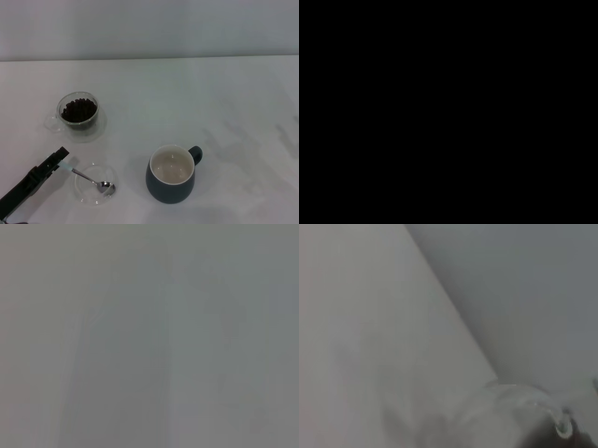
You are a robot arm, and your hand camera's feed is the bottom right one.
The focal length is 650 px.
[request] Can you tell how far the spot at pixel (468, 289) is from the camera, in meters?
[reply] 0.494 m
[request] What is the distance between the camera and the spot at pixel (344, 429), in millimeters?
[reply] 220 mm
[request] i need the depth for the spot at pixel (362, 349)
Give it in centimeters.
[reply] 27.2 cm
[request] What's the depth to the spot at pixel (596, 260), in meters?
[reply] 0.485 m
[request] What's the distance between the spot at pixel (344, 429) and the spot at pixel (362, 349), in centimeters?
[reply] 5.8 cm
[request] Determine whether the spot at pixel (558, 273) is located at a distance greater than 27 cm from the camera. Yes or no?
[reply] yes
